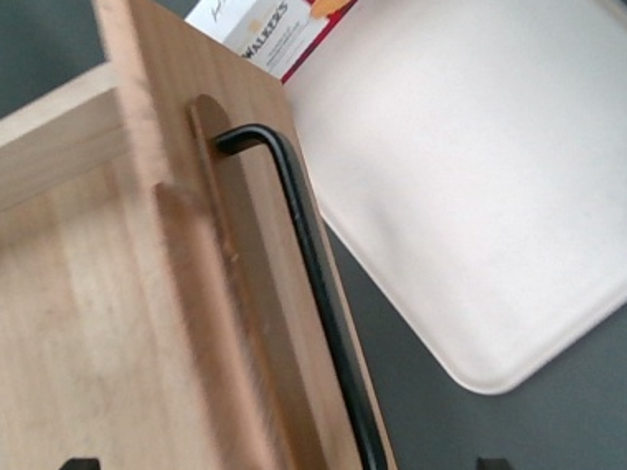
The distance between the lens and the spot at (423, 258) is 50.6 cm.
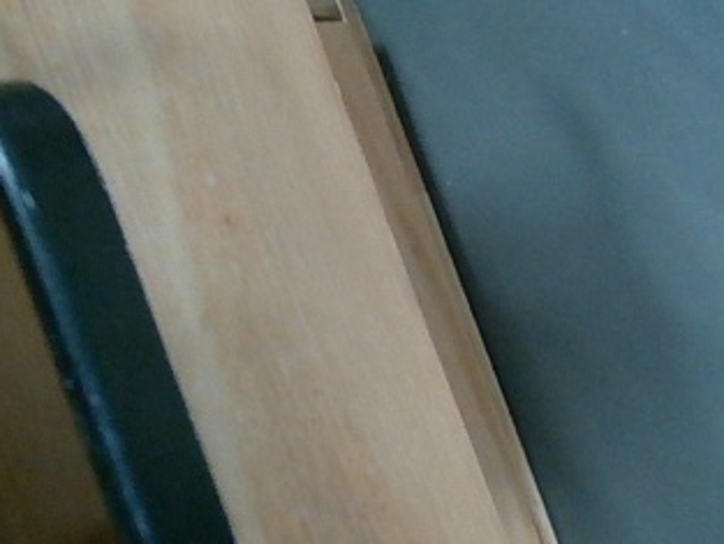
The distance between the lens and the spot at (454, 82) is 40.4 cm.
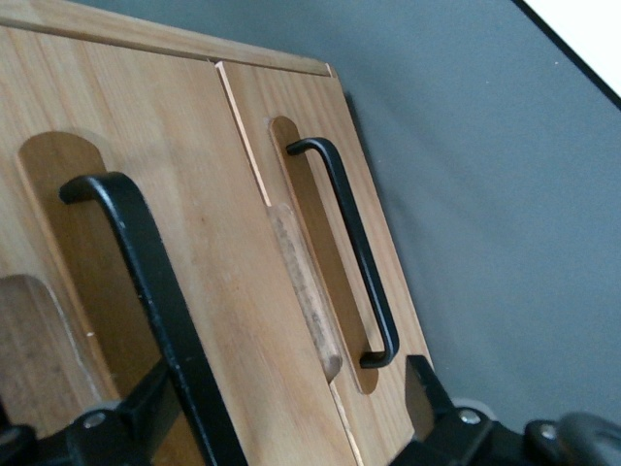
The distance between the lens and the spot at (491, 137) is 30.9 cm.
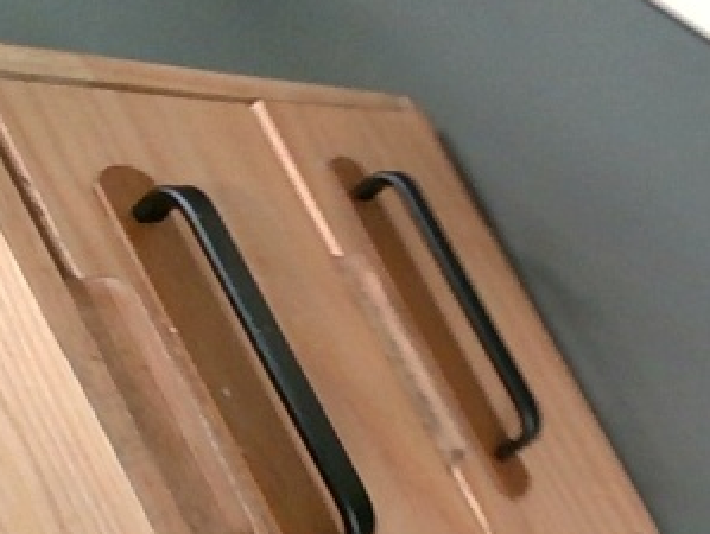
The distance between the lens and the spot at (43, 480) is 34.1 cm.
